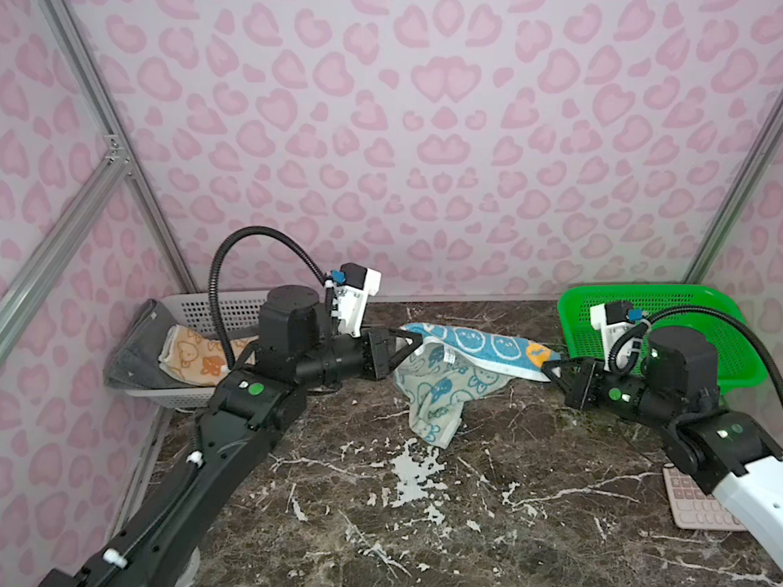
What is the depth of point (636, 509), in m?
0.900
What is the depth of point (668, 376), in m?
0.559
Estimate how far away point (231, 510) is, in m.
0.906
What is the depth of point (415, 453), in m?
0.971
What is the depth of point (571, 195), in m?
1.067
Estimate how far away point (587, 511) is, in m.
0.899
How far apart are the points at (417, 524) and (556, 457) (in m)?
0.292
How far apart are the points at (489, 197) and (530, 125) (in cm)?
16.4
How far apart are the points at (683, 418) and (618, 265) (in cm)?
73.8
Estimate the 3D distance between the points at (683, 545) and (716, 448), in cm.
45.1
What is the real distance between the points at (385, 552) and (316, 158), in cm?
73.6
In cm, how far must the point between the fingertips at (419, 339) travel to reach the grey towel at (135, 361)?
58.2
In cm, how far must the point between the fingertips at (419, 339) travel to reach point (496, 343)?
11.3
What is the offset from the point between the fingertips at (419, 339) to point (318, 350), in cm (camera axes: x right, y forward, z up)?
-12.1, -9.6, -1.4
